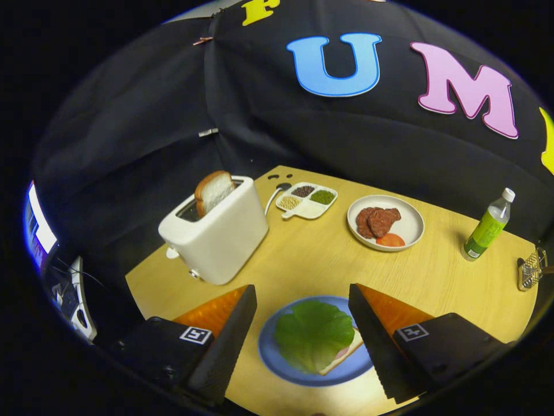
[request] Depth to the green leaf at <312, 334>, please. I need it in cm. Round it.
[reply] 22
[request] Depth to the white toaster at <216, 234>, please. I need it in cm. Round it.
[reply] 32
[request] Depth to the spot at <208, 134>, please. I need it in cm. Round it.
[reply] 90
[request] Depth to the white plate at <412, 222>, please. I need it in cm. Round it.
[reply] 40
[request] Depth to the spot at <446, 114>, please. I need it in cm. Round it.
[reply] 30
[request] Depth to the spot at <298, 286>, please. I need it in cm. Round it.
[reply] 34
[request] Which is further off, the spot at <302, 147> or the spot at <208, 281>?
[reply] spot at <302, 147>
